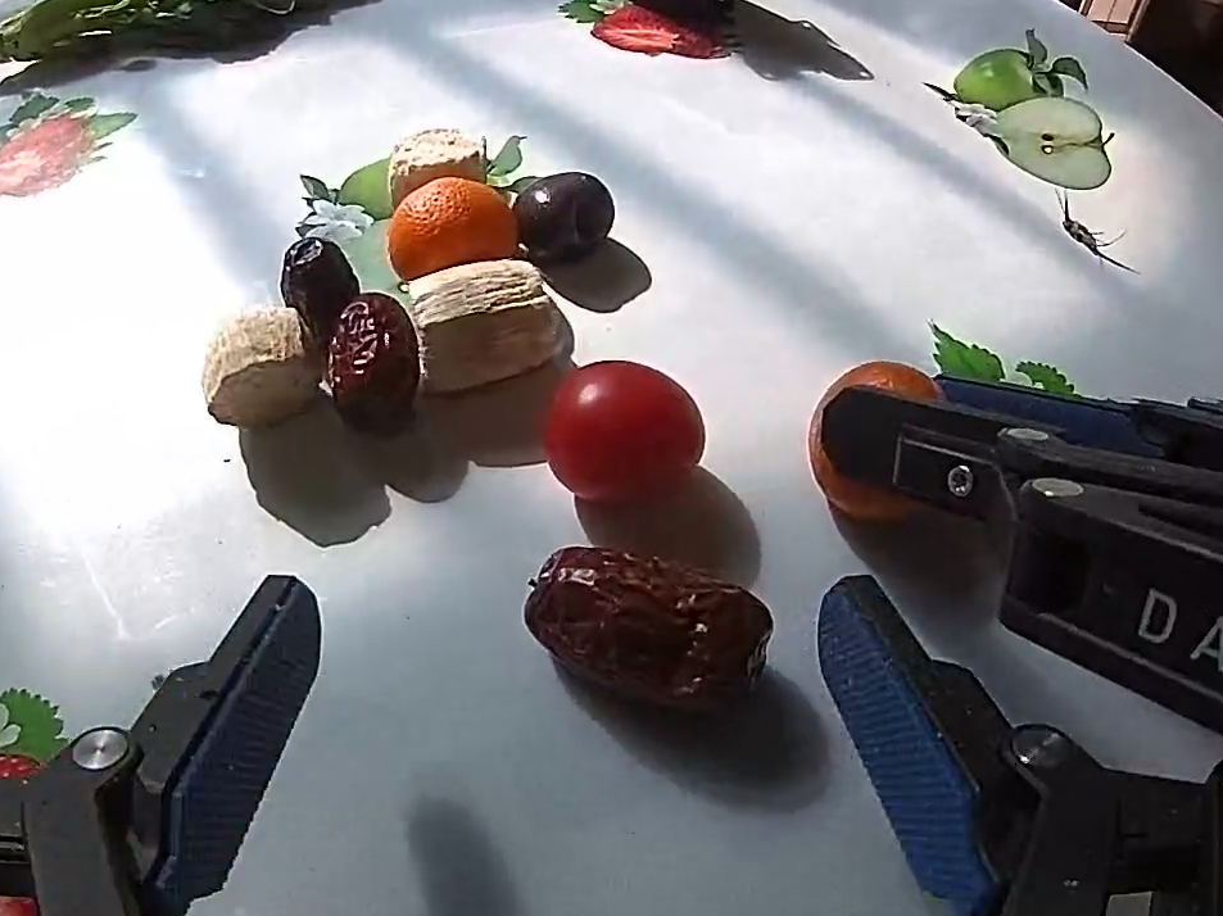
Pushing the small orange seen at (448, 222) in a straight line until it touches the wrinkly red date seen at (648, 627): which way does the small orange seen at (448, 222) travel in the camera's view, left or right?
Right.
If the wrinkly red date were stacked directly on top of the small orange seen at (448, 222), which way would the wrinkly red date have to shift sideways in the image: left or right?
Left.
